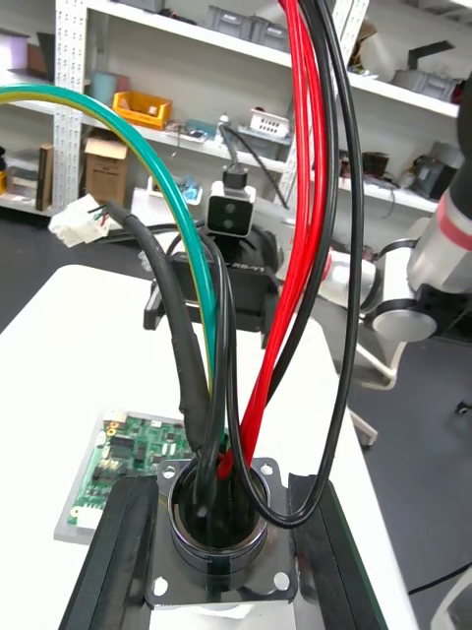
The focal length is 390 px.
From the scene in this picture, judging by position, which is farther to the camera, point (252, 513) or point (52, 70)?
point (52, 70)

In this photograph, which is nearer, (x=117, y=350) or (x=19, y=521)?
(x=19, y=521)

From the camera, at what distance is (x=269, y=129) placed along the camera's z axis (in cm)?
237.8

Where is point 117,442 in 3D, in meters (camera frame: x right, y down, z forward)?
(-0.135, 0.152, 0.452)

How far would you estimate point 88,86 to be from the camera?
2.32 meters

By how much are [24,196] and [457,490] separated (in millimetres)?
3048

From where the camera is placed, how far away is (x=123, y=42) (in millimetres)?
2353

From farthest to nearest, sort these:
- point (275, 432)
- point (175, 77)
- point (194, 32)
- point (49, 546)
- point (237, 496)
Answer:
1. point (175, 77)
2. point (194, 32)
3. point (275, 432)
4. point (49, 546)
5. point (237, 496)

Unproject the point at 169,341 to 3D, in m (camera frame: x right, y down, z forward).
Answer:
(-0.143, 0.062, 0.877)

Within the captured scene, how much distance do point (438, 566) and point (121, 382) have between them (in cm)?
144.1

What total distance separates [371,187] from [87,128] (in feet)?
6.24

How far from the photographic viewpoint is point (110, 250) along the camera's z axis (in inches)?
101.42

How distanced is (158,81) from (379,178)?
5.474 ft

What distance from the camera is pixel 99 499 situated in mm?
392

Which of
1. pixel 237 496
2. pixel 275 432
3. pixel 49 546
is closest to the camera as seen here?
pixel 237 496

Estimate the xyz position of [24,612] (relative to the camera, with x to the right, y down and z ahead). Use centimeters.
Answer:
(-22.2, 31.9, 40.6)

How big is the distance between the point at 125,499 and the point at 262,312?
0.29m

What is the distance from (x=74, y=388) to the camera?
0.69 m

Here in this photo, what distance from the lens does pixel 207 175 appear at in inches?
105.19

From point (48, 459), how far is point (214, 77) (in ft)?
8.32

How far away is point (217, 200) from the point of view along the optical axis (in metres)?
0.34

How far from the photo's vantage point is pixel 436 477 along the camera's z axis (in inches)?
70.19

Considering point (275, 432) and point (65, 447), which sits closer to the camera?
point (65, 447)
